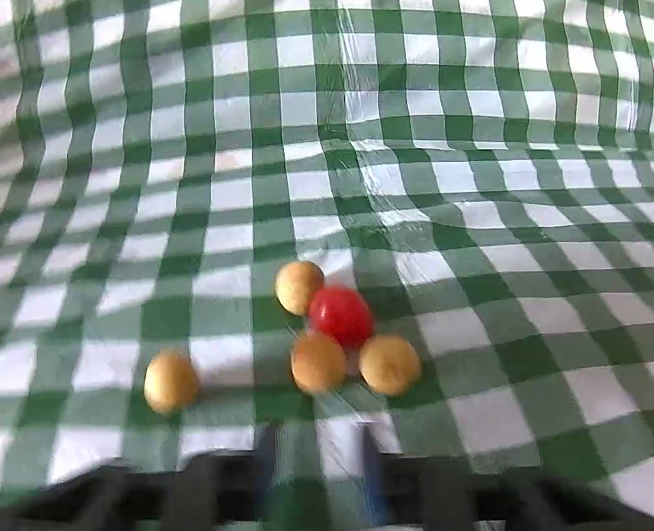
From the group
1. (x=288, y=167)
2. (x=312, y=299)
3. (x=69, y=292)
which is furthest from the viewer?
(x=288, y=167)

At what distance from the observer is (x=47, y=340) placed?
21.8 cm

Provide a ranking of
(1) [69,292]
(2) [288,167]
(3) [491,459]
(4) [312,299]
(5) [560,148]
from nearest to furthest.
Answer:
(3) [491,459] < (4) [312,299] < (1) [69,292] < (2) [288,167] < (5) [560,148]

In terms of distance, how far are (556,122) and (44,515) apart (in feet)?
1.563

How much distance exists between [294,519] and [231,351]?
0.089 meters

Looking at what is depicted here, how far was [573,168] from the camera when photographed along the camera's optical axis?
1.227 ft

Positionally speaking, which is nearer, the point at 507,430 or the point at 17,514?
the point at 17,514

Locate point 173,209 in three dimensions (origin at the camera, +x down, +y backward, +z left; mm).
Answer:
(-42, -332, 110)

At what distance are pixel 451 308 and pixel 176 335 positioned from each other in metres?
0.138

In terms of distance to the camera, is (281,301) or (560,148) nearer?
(281,301)

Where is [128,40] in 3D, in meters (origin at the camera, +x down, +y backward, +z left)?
(-0.210, -0.374, 0.177)

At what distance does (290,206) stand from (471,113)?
7.96 inches

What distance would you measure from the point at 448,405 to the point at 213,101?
1.074ft

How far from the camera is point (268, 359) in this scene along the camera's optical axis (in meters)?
0.211

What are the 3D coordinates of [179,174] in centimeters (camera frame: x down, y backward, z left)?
(-7.6, -37.3, 11.9)

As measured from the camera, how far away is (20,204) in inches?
13.99

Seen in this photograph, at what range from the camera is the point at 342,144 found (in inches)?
15.60

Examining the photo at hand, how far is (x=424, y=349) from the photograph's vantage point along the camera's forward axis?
0.703 feet

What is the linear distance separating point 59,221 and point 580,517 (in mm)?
373

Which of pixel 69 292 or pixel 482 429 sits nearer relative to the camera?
pixel 482 429

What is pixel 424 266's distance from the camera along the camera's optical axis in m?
0.267

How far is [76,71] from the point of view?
1.229 feet

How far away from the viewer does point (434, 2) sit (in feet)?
1.275
